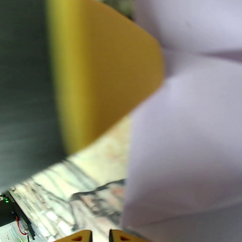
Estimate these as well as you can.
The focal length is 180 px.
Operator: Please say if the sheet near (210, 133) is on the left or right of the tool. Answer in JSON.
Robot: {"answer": "right"}
